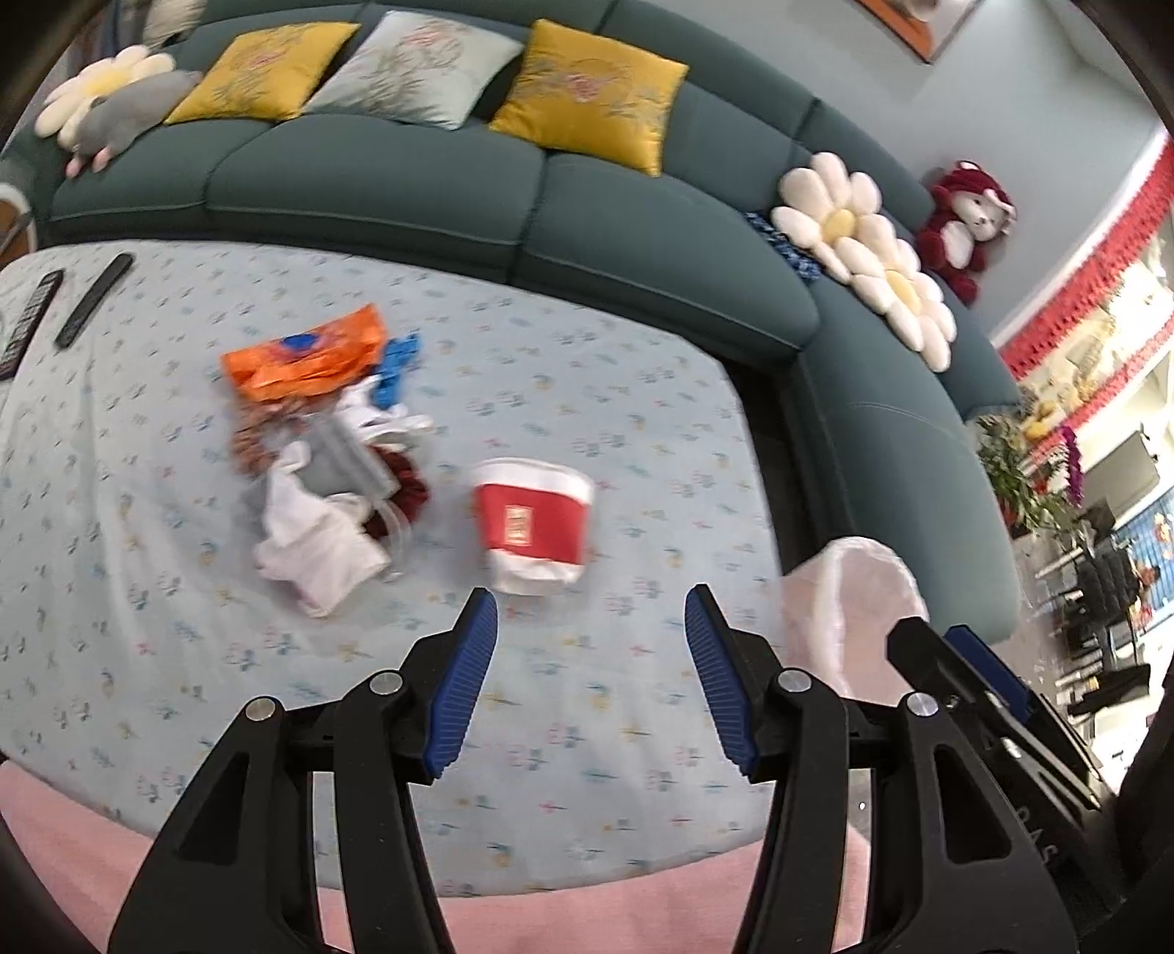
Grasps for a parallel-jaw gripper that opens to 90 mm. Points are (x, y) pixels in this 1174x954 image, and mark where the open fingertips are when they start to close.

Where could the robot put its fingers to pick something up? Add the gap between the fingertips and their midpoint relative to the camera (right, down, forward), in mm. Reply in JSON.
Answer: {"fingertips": [[468, 542], [587, 536]], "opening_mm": 90, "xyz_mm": [-42, 45, 319]}

